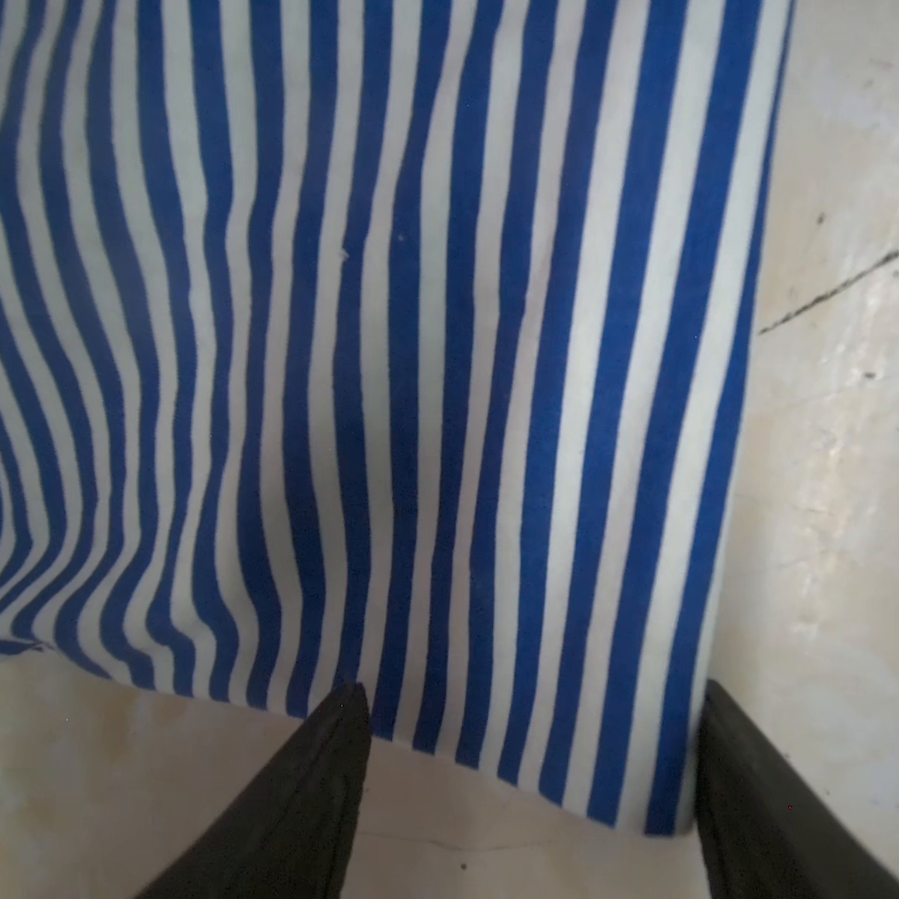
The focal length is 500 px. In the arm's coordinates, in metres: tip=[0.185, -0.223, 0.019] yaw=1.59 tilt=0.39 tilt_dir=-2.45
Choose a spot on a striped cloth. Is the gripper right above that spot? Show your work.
Striped cloth: pixel (274, 304)
Spot straight below the gripper: (519, 702)
Gap right in the image ≈ -0.049 m
Gap up in the image ≈ 0.074 m
Image right, in the arm's axes = (cos(yaw), sin(yaw)) = (cos(1.59), sin(1.59)) = (-0.019, 1.000)
Image up, in the arm's axes = (-sin(yaw), cos(yaw)) = (-1.000, -0.019)
Move = gap right * image right + gap up * image up = -0.049 * (-0.019, 1.000) + 0.074 * (-1.000, -0.019) = (-0.073, -0.050) m
New position = tip + move = (0.185, -0.223) + (-0.073, -0.050) = (0.112, -0.273) m
Distance to move = sqrt((-0.073)^2 + (-0.050)^2) = 0.088 m
Lined up (within 0.02 m)? 0.088 >= 0.02, so no
